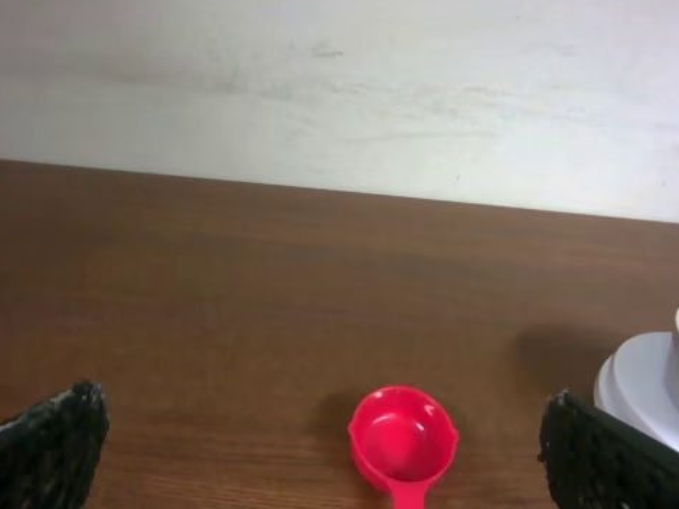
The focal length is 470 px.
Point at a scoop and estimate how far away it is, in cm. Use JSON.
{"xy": [404, 431], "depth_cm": 29.3}
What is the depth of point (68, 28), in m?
0.553
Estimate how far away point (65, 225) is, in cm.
48.9
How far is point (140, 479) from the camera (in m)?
0.255
